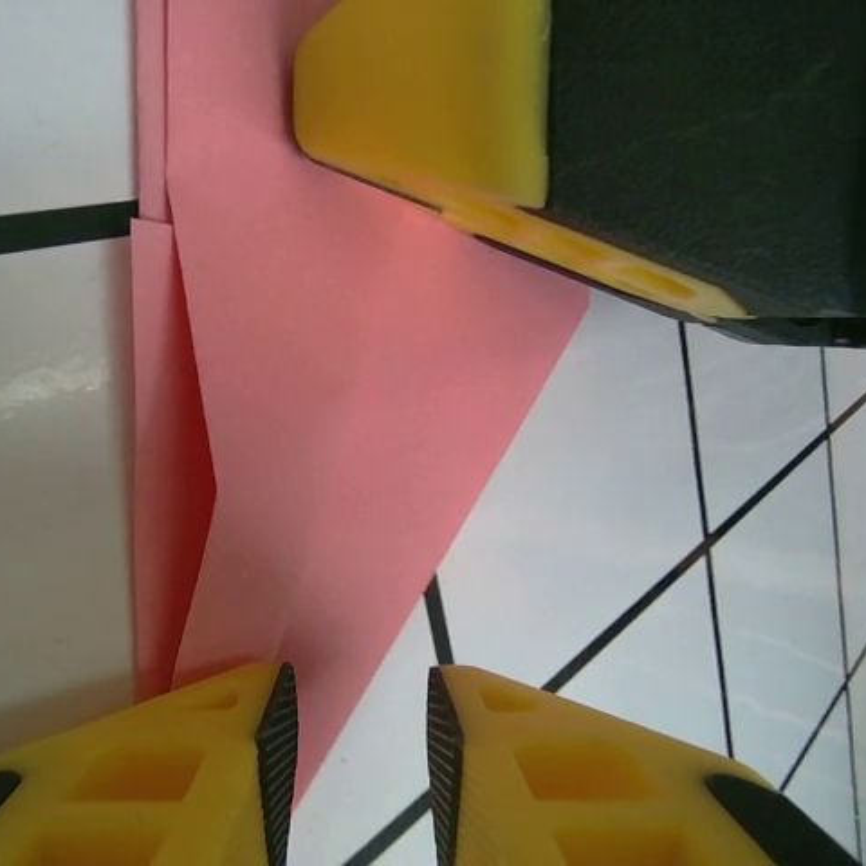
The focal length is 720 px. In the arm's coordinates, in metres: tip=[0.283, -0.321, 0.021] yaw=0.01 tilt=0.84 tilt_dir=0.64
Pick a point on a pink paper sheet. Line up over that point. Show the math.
Pink paper sheet: pixel (356, 415)
Spot straight below the gripper: (304, 673)
Offset right in the image ≈ 0.009 m
Offset up in the image ≈ 0.037 m
Image right, in the arm's axes = (cos(yaw), sin(yaw)) = (cos(0.01), sin(0.01)) = (1.000, 0.010)
Image up, in the arm's axes = (-sin(yaw), cos(yaw)) = (-0.010, 1.000)
Move = offset right × image right + offset up × image up = 0.009 × (1.000, 0.010) + 0.037 × (-0.010, 1.000) = (0.009, 0.037) m
Target = tip + move = (0.283, -0.321) + (0.009, 0.037) = (0.292, -0.284) m
Length of the move = √(0.009² + 0.037²) = 0.038 m
Lined up before the move (within 0.02 m)? 0.038 ≥ 0.02, so no
